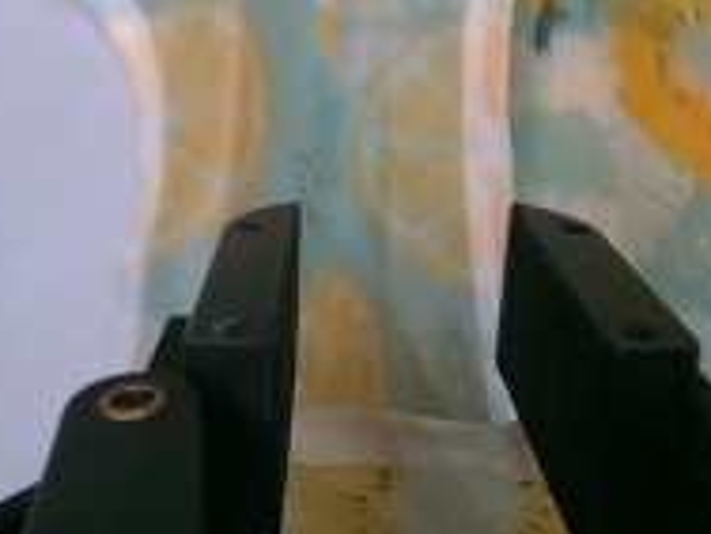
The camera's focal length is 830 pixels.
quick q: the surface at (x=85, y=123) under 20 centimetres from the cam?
Yes
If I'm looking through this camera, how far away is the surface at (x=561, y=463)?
The camera is 7.8 centimetres from the surface at (x=561, y=463).
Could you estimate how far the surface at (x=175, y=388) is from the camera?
6.6 centimetres or so.
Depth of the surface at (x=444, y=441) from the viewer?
10.0 centimetres from the camera.
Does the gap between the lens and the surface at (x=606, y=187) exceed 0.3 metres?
No
